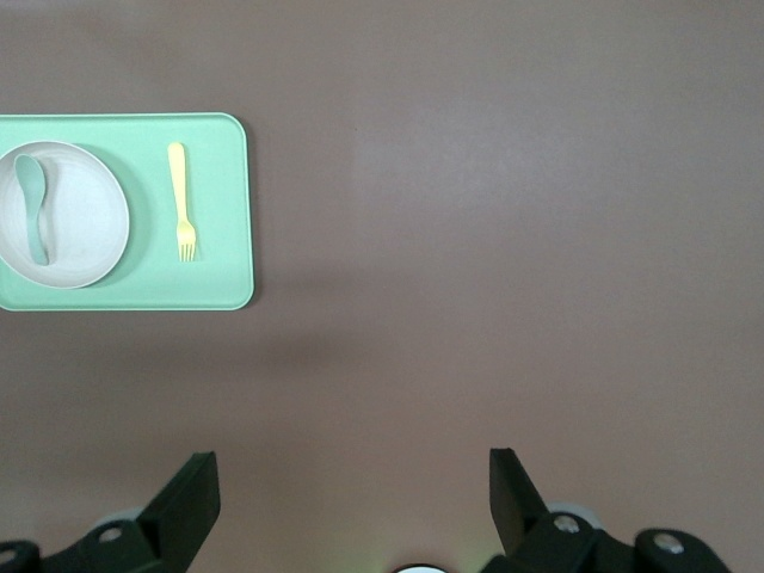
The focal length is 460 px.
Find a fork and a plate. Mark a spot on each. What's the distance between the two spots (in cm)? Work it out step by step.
Fork: pixel (180, 201), depth ≈ 62.6 cm
Plate: pixel (84, 221), depth ≈ 63.4 cm
Gap in the image plane ≈ 14.1 cm
Depth gap = 63.4 - 62.6 = 0.8 cm
Distance = √(gap in the image plane² + depth gap²) = √(14.1² + 0.8²) = 14.1 cm
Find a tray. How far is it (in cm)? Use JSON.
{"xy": [221, 281], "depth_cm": 64.6}
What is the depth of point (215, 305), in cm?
65.2
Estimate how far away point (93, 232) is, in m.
0.637
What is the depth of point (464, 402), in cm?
67.0
